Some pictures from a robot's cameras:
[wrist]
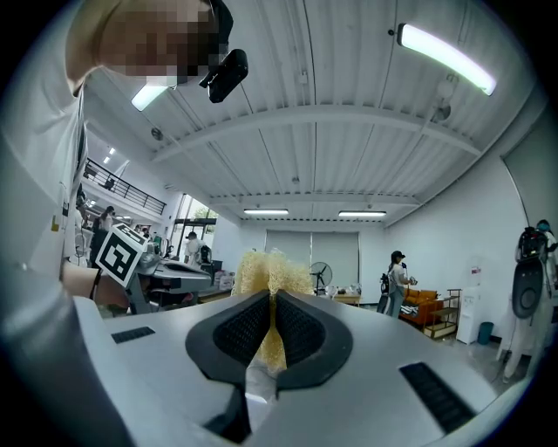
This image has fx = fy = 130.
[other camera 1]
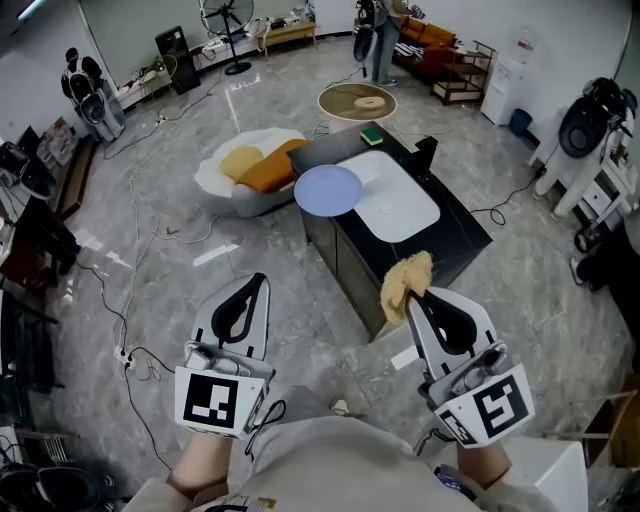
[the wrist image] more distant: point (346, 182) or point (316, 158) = Point (346, 182).
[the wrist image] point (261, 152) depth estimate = 188 cm.
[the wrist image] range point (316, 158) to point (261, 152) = 86 cm.
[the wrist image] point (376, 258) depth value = 379 cm.
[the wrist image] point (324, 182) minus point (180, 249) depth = -314 cm.
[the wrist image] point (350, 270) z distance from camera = 402 cm.
